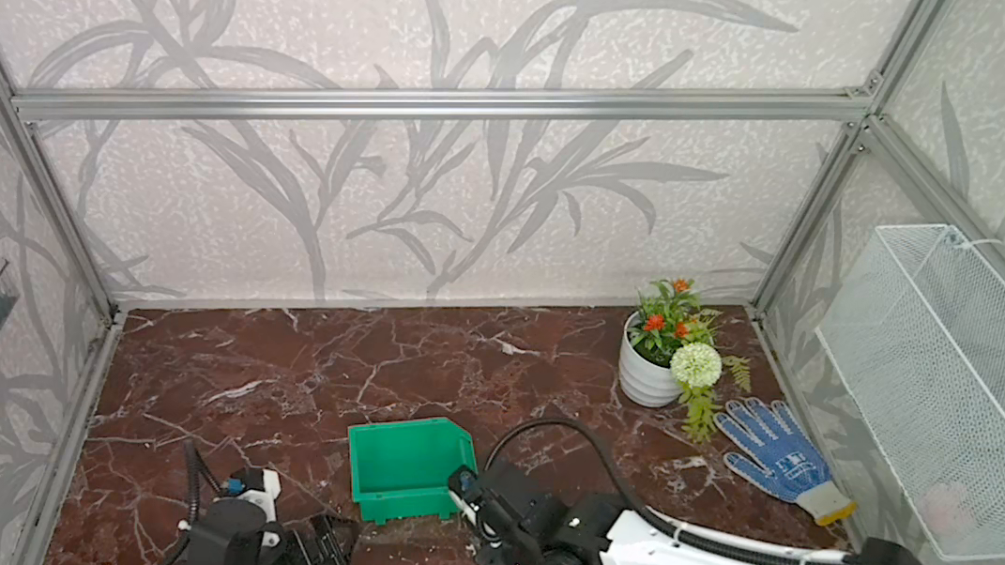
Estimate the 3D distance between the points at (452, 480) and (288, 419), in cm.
38.6
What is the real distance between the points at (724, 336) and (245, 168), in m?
0.851
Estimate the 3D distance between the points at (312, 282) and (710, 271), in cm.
71.6
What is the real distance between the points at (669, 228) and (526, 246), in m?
0.239
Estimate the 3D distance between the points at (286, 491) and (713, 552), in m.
0.631
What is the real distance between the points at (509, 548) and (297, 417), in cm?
46.1
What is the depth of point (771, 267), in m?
1.210
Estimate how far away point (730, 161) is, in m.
1.068
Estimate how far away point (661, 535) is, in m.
0.565
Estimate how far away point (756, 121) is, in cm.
101.6
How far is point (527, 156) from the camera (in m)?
1.061
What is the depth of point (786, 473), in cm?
101.8
